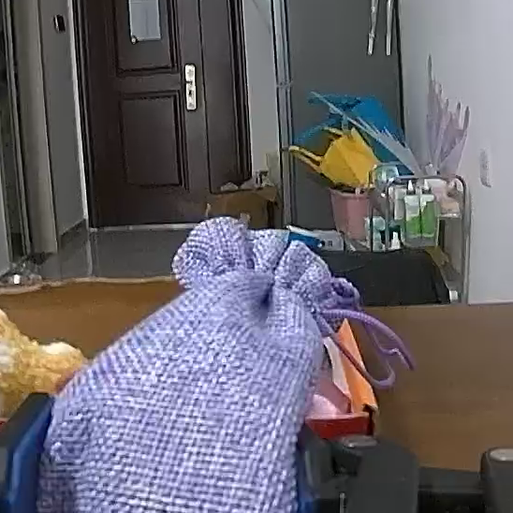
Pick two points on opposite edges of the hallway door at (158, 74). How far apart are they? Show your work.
Physical span ≈ 112.0 cm
Endpoints: (84, 80), (243, 69)
Span in pixels = √((243 − 84)² + (80 − 69)²) = 159 px
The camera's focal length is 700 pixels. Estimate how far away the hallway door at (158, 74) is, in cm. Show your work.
Distance from the camera = focal length × physical span / span in pixels = 700 × 112.0 / 159 = 493.1 cm
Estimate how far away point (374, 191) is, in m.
2.223
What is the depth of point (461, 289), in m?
1.990
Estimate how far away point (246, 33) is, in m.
4.563
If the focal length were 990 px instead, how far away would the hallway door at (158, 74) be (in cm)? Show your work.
Distance from the camera = focal length × physical span / span in pixels = 990 × 112.0 / 159 = 697.4 cm
